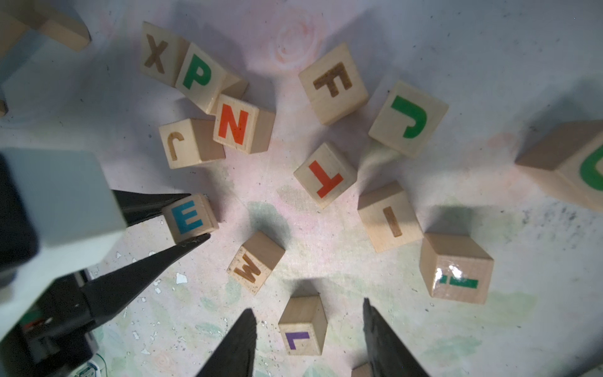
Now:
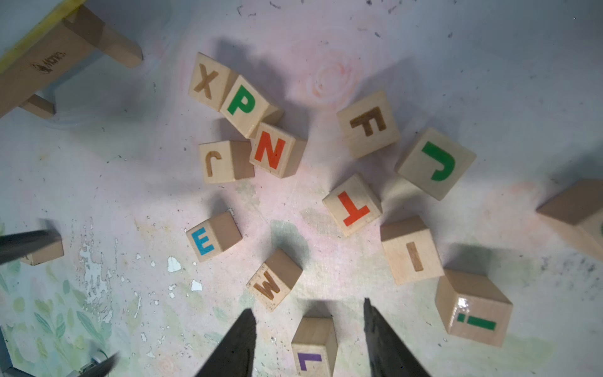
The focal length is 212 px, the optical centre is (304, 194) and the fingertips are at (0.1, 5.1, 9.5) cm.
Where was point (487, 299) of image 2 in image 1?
[468, 257]
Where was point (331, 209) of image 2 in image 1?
[304, 181]
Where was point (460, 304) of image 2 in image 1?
[441, 266]
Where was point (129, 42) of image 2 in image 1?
[72, 21]
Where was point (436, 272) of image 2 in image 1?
[416, 236]
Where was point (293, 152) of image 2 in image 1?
[258, 124]
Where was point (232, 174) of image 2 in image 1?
[197, 155]
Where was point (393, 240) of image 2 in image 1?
[369, 207]
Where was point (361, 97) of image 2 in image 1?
[324, 54]
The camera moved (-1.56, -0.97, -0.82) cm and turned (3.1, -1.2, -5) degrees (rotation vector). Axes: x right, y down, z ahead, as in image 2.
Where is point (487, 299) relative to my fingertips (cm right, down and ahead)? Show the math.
In image 1: (468, 257)
Lens distortion: small
Without the rotation = (468, 257) rotated by (-3.1, 1.2, 5) degrees = (472, 286)
Parallax in x = 472 − 487 = -15 px
Pixels from centre = 472 − 304 = 168 px
Depth = (focal length × move right − pixels from centre × move ahead) ÷ parallax = (212 × (-1.56) − 168 × (-0.82)) ÷ (-15) = (-330.72 − (-137.76)) ÷ (-15) = -192.96 ÷ (-15) = 12.9 cm
Right of the camera ≈ 11.2 cm
Down from the camera ≈ 5.9 cm
Offset = (right, down, depth) − fingertips = (11.2, 5.9, 12.9) − (0.1, 5.1, 9.5) = (11.1, 0.8, 3.4) cm
Would closing now pinch that exact spot? no
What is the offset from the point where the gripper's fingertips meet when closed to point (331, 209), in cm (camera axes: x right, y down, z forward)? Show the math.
In image 1: (304, 181)
Lens distortion: small
Without the rotation = (304, 181) rotated by (-3.1, 1.2, 5) degrees = (309, 193)
Parallax in x = 309 − 331 = -22 px
Pixels from centre = 309 − 304 = 5 px
Depth = (focal length × move right − pixels from centre × move ahead) ÷ parallax = (212 × (-1.56) − 5 × (-0.82)) ÷ (-22) = (-330.72 − (-4.1)) ÷ (-22) = -326.62 ÷ (-22) = 14.8 cm
Right of the camera ≈ 1.9 cm
Down from the camera ≈ 0.9 cm
Offset = (right, down, depth) − fingertips = (1.9, 0.9, 14.8) − (0.1, 5.1, 9.5) = (1.8, -4.2, 5.3) cm
Would closing now pinch that exact spot? no
